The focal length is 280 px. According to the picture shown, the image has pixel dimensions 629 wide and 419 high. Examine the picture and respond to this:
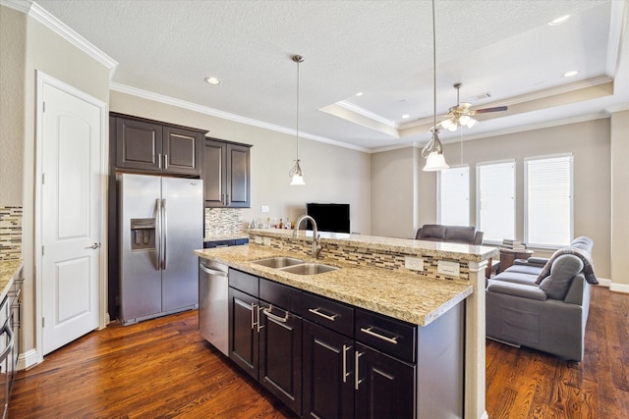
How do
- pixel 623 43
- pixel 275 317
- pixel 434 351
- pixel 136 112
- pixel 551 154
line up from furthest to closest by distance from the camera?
pixel 551 154
pixel 136 112
pixel 623 43
pixel 275 317
pixel 434 351

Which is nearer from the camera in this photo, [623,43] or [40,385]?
[40,385]

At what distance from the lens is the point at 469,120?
3781 mm

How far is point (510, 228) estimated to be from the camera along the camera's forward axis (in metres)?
5.52

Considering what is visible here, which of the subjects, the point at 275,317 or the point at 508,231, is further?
the point at 508,231

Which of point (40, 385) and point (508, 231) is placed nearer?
point (40, 385)

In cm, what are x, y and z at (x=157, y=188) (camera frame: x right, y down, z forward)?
(-187, -25, 339)

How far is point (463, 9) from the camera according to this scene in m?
2.19

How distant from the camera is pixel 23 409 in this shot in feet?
6.13

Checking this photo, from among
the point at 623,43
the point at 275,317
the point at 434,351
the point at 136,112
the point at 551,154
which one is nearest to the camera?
the point at 434,351

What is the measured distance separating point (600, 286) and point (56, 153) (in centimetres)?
758

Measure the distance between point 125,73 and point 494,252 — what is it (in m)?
4.04

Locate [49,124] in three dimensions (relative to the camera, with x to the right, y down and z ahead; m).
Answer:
(-2.33, -0.75, 2.50)

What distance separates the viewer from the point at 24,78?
230cm

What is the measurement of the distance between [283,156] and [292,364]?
4.30 meters

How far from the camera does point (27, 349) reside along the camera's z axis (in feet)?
7.66

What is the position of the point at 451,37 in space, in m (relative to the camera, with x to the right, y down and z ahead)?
(1.23, -1.54, 2.54)

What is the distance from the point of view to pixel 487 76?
3719 mm

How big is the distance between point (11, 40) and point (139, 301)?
2626 millimetres

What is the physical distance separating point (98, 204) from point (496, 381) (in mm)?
4041

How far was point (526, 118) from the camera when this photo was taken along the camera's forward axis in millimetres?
4801

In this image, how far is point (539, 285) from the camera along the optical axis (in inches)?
109

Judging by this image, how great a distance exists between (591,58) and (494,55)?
3.81 ft
